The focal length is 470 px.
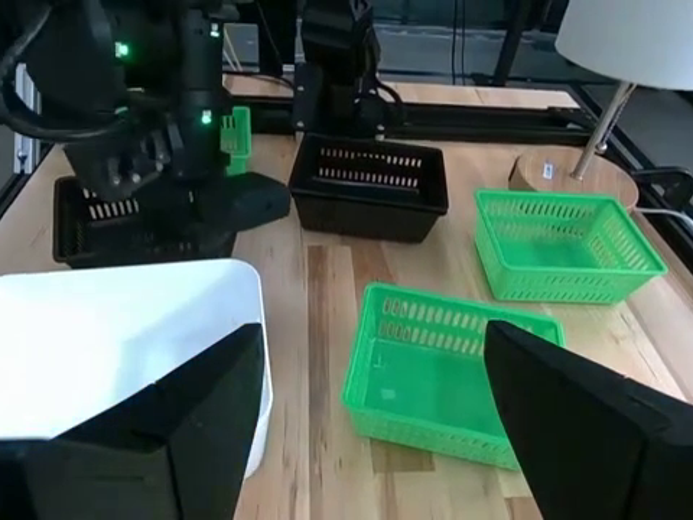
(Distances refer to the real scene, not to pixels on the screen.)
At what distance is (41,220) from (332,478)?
0.389 m

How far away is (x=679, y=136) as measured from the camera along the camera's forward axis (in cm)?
262.0

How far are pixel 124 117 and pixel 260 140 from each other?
1.158 ft

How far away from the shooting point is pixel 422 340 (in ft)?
1.269

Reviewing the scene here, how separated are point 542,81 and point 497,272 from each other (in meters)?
2.951

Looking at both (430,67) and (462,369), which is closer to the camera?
(462,369)

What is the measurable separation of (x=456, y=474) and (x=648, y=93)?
11.492ft

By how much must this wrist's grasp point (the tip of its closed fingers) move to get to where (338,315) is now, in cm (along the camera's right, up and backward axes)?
(-1.6, -3.1, -30.5)

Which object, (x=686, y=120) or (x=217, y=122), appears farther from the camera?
(x=686, y=120)

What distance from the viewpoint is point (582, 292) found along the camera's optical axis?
432mm

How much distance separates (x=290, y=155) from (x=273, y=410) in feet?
1.143

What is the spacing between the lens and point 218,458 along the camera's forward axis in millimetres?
74

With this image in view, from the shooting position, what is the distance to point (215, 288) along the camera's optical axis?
0.339 m

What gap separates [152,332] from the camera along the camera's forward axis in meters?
0.359

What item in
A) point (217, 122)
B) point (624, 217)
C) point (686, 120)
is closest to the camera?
point (217, 122)

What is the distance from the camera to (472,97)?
0.742 metres

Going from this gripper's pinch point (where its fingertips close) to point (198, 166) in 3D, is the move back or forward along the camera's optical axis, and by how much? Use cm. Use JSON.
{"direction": "forward", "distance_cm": 19.4}

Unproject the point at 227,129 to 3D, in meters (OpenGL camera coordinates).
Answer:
(-0.144, 0.158, -0.561)

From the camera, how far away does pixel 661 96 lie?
299.6 cm

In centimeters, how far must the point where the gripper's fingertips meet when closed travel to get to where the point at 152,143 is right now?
23.1

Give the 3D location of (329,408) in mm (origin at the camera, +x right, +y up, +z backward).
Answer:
(-13, -111, -351)

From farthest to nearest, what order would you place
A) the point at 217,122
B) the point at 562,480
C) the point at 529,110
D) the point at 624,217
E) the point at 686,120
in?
the point at 686,120 → the point at 529,110 → the point at 624,217 → the point at 217,122 → the point at 562,480

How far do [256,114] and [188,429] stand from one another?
0.610 meters

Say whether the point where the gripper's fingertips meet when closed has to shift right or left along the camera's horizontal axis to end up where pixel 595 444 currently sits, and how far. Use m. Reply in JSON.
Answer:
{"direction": "right", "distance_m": 0.028}

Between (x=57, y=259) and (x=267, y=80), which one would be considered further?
(x=267, y=80)

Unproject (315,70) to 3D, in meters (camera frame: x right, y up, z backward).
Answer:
(-0.040, 0.242, -0.593)

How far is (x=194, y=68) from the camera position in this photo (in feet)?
0.878
